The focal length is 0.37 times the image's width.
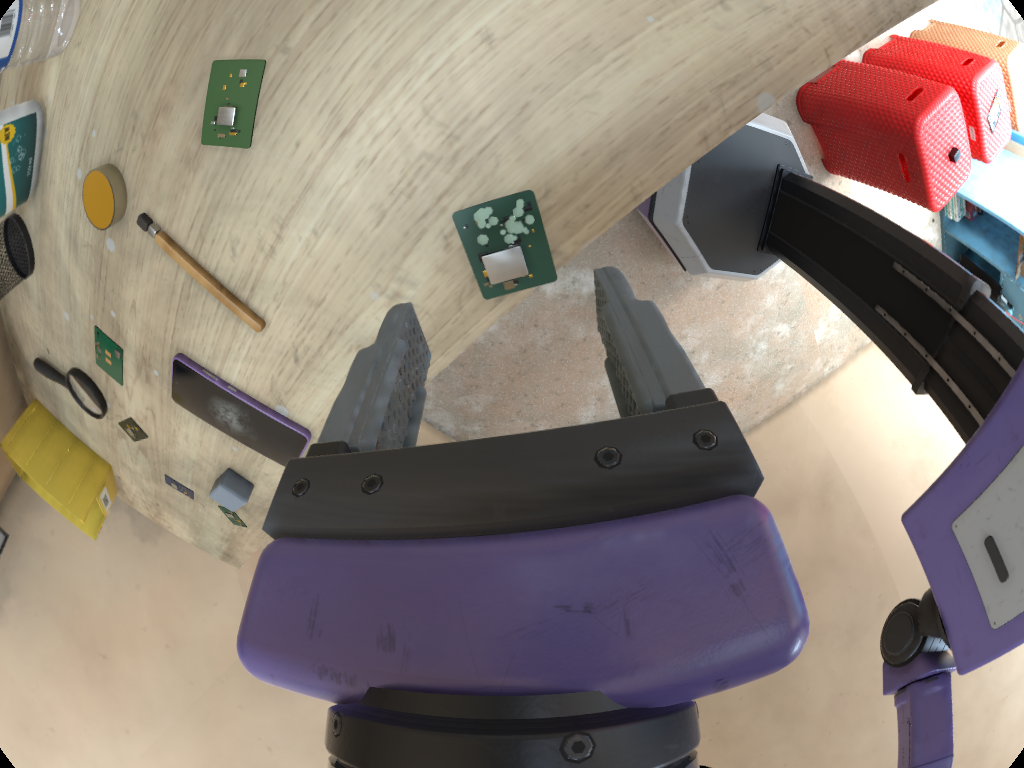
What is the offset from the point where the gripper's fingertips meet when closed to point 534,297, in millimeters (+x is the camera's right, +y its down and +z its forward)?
(75, -252, 1055)

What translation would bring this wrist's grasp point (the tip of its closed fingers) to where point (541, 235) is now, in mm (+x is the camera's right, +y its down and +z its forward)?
(19, -57, 56)

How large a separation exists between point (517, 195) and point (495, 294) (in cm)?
6.4

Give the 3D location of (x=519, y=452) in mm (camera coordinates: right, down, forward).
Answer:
(1, 12, 66)

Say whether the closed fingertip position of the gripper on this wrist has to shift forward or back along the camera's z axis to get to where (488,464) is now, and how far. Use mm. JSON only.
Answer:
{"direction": "back", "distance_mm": 86}

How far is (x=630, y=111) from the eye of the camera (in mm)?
158

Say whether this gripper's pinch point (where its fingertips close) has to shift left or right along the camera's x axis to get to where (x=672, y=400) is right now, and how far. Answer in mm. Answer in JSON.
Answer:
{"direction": "right", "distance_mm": 38}

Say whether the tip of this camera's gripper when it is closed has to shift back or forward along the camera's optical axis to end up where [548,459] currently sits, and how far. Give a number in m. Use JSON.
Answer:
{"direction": "back", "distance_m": 0.087}

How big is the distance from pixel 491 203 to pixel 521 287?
0.185ft

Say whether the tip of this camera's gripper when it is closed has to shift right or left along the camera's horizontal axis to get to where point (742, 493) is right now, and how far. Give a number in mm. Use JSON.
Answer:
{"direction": "right", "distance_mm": 40}

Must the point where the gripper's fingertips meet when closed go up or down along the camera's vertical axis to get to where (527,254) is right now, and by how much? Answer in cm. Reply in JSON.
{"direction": "up", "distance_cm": 4.8}

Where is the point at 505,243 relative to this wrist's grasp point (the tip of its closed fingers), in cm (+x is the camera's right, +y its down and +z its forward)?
(-0.2, -5.3, 5.9)

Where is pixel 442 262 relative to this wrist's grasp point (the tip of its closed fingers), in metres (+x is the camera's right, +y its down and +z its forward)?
(-0.040, -0.045, 0.067)

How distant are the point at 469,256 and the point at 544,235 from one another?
0.046 m

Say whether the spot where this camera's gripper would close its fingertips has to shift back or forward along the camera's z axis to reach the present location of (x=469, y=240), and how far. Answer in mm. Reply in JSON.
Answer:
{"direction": "forward", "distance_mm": 57}

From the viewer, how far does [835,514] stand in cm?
112.4

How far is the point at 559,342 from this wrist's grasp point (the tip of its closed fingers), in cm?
119.2

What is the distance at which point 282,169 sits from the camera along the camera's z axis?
0.556ft

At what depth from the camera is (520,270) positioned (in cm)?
21.9

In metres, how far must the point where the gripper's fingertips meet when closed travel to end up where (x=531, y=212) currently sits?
0.083
